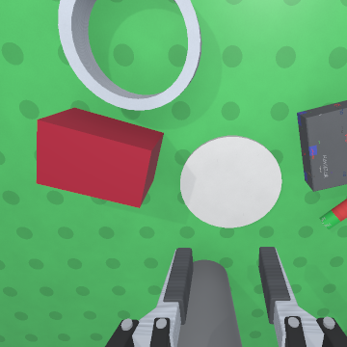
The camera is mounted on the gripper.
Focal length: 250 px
The cup @ [209, 309] from pixel [337, 251], distance?
Answer: My estimate is 6.1 inches.
Distance, pixel [38, 301] to the coaster @ [230, 181]?
Answer: Straight line: 10.8 inches.
Relative to the camera, is the box @ [341, 142] farther off than the coaster @ [230, 181]? Return a boolean.
Answer: False
Would the cup @ [209, 309] be more than 20 inches from the camera in this shot? Return a boolean.
Answer: False
Is pixel [38, 301] or is the block @ [96, 156] the farther one from the camera?
Answer: Pixel [38, 301] is more distant.
What is the true 3D distance from the box @ [341, 142] to the battery @ [346, 208]?
Answer: 2.9 inches or so.
Checking: how far is the block @ [96, 156] from pixel [235, 31]?
Answer: They're about 5.4 inches apart.
what is distance of the battery @ [346, 208] to the camera
Answer: Looks like 8.3 inches.
